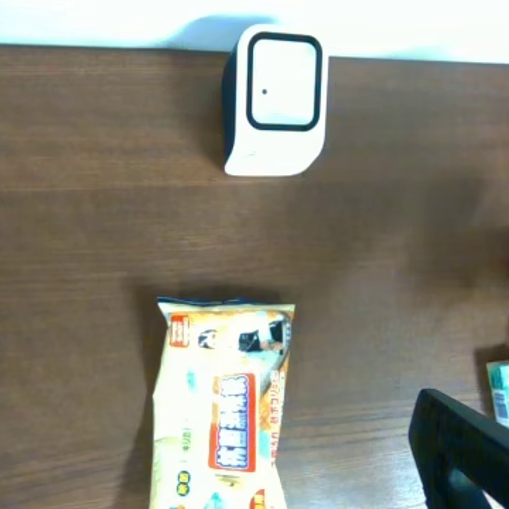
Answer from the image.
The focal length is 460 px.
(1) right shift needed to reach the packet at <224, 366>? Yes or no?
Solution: yes
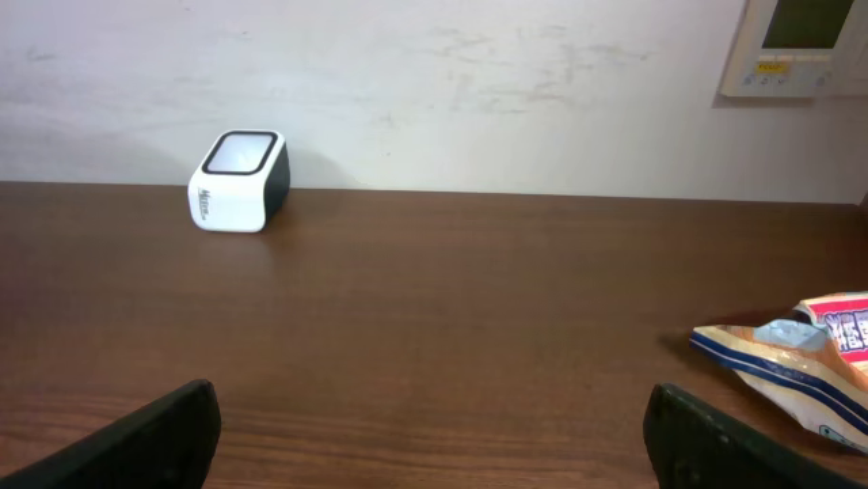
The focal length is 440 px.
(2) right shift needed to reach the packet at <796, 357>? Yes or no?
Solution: yes
